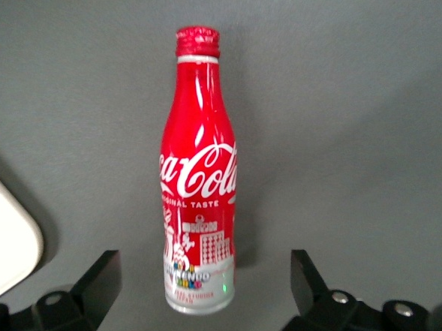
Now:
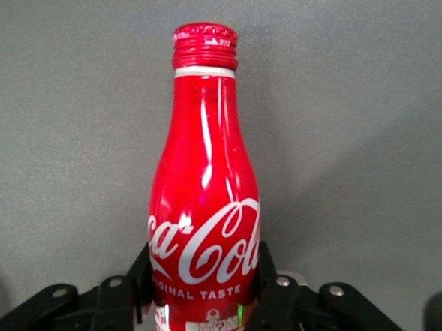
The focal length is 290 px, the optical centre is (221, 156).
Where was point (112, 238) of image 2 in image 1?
[135, 182]
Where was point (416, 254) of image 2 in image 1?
[352, 188]
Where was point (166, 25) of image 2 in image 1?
[174, 24]
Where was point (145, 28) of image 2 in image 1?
[158, 26]
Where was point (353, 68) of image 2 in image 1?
[307, 56]
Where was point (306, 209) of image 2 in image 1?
[275, 158]
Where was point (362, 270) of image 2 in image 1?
[315, 201]
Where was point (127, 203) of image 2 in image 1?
[145, 155]
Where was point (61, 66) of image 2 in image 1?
[95, 54]
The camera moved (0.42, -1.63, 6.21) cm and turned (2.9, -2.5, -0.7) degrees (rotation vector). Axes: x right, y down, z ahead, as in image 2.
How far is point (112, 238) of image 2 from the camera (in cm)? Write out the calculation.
Same point in image 1: (135, 182)
Lens distortion: small
With the camera's turn undone = (135, 182) rotated by (-2.9, 2.5, 0.7) degrees = (148, 196)
Shift in y = 196 - 238 = -42 px
Pixels from centre = 196 - 156 = 40 px
Depth = (focal length * move down - pixels from centre * move ahead) / shift = (290 * (-1.63) - 40 * 6.21) / (-42) = (-472.7 - 248.4) / (-42) = -721.1 / (-42) = 17.2 cm
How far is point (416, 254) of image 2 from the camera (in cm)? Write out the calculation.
Same point in image 1: (352, 188)
Lens distortion: small
With the camera's turn undone = (352, 188) rotated by (-2.9, 2.5, 0.7) degrees = (368, 206)
Shift in x = 368 - 416 = -48 px
Pixels from centre = 368 - 221 = 147 px
Depth = (focal length * move right - pixels from centre * move ahead) / shift = (290 * 0.42 - 147 * 6.21) / (-48) = (121.8 - 912.87) / (-48) = -791.07 / (-48) = 16.5 cm
